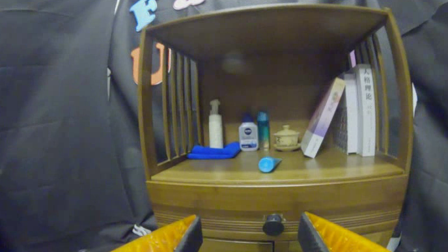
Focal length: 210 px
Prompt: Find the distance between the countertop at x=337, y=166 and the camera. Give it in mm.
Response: 398 millimeters

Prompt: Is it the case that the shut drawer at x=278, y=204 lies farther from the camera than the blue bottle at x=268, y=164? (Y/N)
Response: N

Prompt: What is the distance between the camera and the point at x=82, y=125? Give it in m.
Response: 0.968 meters

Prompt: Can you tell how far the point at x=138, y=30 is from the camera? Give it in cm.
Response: 118.4 centimeters

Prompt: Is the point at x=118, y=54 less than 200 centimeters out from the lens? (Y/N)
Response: Y

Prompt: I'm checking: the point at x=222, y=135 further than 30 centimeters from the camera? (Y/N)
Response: Y

